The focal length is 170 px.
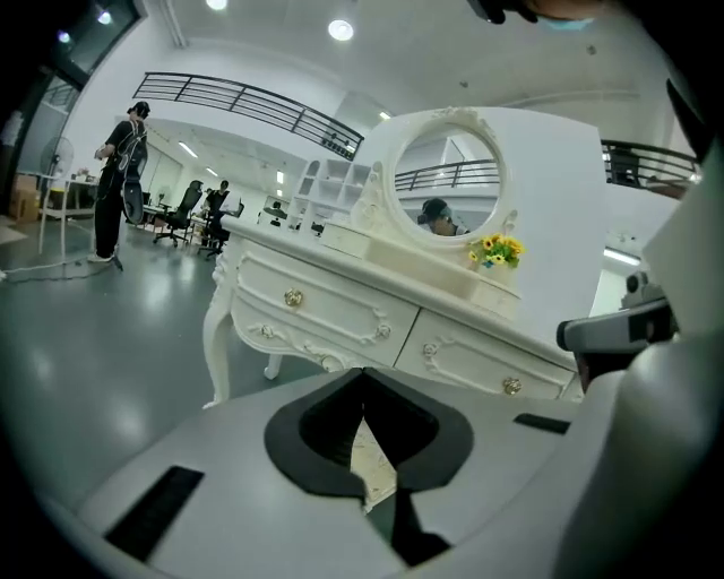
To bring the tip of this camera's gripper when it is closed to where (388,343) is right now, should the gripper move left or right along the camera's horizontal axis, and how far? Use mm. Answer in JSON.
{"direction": "right", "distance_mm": 40}

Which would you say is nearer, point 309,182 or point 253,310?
point 253,310

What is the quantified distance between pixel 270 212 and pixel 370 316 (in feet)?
9.854

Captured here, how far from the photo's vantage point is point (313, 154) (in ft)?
10.103

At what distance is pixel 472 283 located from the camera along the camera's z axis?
490mm

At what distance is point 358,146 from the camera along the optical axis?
3.458 metres

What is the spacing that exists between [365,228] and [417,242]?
0.664ft

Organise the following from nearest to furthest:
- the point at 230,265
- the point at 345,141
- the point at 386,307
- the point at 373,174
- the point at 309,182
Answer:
1. the point at 386,307
2. the point at 230,265
3. the point at 373,174
4. the point at 309,182
5. the point at 345,141

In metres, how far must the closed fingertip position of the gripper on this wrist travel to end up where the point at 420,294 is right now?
0.191

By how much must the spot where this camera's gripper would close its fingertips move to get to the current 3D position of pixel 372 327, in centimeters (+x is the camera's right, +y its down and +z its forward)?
(1.2, 2.1, 18.9)

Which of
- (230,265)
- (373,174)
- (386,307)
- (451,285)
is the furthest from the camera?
(373,174)

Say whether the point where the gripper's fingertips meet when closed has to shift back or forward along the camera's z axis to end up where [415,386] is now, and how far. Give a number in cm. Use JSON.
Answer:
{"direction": "back", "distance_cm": 3.2}

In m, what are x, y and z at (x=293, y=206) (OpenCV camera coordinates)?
(-0.978, -1.146, 2.227)

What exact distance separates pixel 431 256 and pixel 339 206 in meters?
1.793

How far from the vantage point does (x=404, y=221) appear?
0.607 m

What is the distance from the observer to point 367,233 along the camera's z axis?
55.9 cm

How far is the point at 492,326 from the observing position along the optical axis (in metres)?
0.241

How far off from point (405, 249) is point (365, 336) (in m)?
0.346

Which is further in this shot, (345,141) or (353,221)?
(345,141)

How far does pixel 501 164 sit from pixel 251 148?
4.565m

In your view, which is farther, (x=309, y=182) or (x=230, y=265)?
(x=309, y=182)

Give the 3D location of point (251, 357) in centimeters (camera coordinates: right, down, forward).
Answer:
(-65.7, 43.1, 87.4)

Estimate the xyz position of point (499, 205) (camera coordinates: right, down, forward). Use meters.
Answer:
(0.544, -0.320, 0.530)

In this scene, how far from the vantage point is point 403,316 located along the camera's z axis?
0.946 ft

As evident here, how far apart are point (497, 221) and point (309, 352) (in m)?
0.770

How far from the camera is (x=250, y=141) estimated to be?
2553 millimetres

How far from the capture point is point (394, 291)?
0.935 feet
